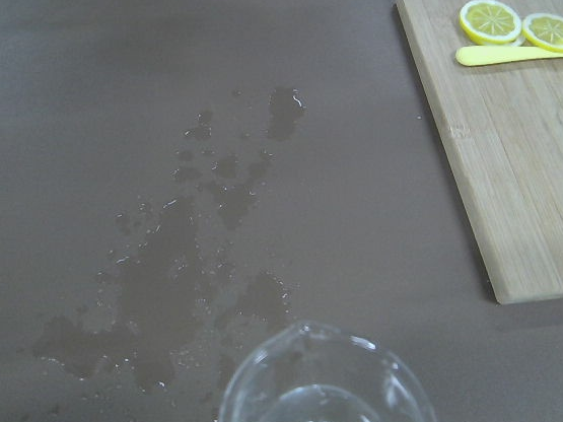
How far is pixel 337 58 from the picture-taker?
0.46 meters

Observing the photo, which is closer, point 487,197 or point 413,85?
point 487,197

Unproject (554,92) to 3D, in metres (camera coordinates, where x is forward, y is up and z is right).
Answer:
(0.419, 0.106, 0.244)

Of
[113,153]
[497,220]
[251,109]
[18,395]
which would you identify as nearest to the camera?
[18,395]

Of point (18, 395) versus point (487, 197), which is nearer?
point (18, 395)

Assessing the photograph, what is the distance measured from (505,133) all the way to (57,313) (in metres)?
0.38

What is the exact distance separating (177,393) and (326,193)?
0.19 meters

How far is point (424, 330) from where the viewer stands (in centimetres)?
33.8

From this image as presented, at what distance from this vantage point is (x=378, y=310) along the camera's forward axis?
34.3 centimetres

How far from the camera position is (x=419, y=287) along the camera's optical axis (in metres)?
0.35

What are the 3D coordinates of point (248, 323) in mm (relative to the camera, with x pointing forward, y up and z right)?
(336, -80, -24)

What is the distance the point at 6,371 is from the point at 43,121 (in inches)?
8.37

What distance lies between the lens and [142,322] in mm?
334

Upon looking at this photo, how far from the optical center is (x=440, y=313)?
0.34m

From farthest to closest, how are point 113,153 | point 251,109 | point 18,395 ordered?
point 251,109 → point 113,153 → point 18,395

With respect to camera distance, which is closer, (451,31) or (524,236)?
(524,236)

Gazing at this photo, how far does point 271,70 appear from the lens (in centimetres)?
44.6

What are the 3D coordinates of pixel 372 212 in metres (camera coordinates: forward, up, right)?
(0.380, -0.001, 0.074)

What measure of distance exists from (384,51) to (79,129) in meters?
0.30

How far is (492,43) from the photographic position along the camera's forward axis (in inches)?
17.16

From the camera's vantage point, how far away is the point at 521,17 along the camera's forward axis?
46.0 cm

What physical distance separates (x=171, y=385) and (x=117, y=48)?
32.1 centimetres

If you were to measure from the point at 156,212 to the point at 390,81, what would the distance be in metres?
0.25
